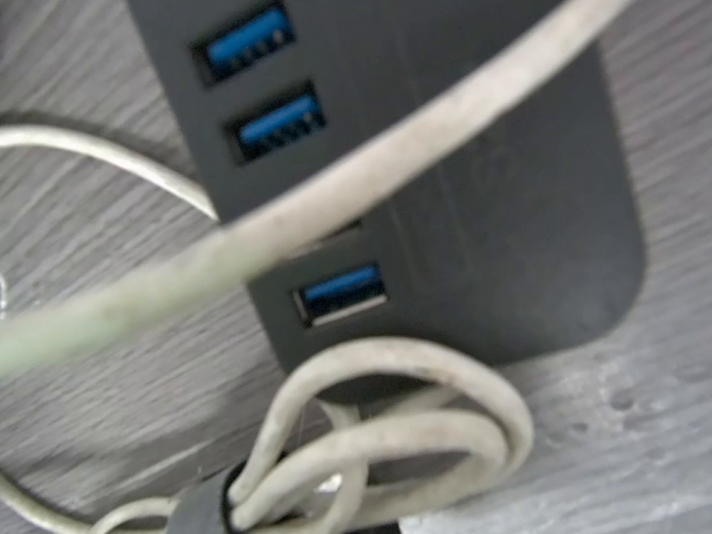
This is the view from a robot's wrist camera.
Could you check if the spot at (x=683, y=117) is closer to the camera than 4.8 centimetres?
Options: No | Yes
No
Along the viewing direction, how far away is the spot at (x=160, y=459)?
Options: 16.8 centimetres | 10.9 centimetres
10.9 centimetres
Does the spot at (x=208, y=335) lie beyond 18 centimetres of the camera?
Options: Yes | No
No
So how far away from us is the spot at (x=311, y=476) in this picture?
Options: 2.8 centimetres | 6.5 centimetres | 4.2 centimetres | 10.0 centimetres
6.5 centimetres
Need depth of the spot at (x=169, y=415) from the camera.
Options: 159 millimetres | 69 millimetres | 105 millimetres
105 millimetres
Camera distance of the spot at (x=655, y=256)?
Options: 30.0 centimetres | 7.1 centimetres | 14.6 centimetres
7.1 centimetres
